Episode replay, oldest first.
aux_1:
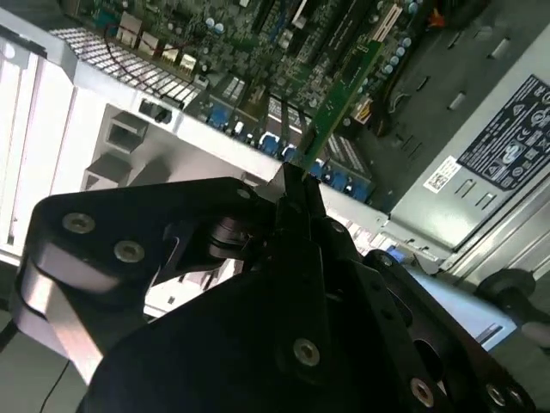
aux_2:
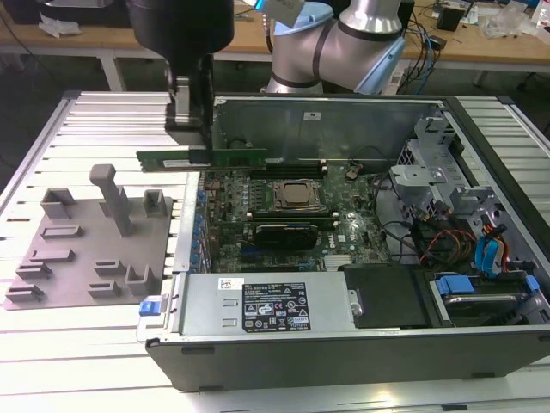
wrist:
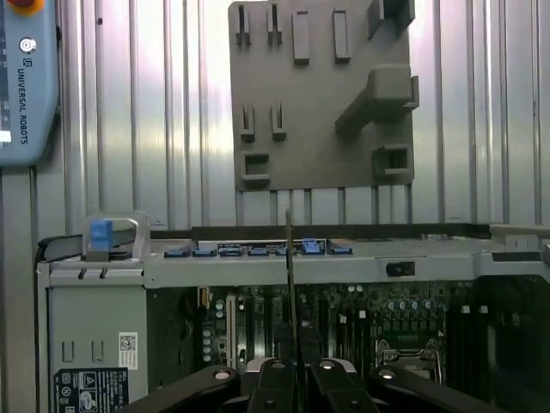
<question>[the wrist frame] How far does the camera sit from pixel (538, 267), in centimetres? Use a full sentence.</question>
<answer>From the lens, pixel (538, 267) is about 24.7 centimeters away.</answer>
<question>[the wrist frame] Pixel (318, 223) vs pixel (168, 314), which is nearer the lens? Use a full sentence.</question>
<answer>Between pixel (318, 223) and pixel (168, 314), the one closer to the camera is pixel (168, 314).</answer>
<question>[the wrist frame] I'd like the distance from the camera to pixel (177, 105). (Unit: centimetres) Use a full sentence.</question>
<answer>From the lens, pixel (177, 105) is about 39.3 centimeters away.</answer>
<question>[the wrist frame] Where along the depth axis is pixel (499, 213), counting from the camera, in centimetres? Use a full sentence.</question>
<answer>The depth at pixel (499, 213) is 40.1 centimeters.</answer>
